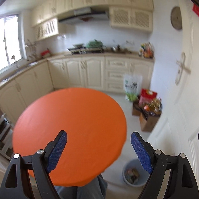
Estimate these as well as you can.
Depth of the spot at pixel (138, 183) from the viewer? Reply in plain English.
The spot at pixel (138, 183) sits 0.6 m from the camera.

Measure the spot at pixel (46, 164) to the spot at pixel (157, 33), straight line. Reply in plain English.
Measured in 3D, the distance from the spot at pixel (46, 164) to the spot at pixel (157, 33) is 1.8 m.

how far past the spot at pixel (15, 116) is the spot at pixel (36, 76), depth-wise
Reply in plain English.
The spot at pixel (36, 76) sits deeper in the scene than the spot at pixel (15, 116), by 0.4 m.

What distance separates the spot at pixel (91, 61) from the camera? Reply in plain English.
The range from the camera to the spot at pixel (91, 61) is 1.7 m.

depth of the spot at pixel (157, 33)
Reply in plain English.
The distance between the lens and the spot at pixel (157, 33) is 1.1 m.

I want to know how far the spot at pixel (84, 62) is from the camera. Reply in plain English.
In camera coordinates, the spot at pixel (84, 62) has a depth of 1.8 m.

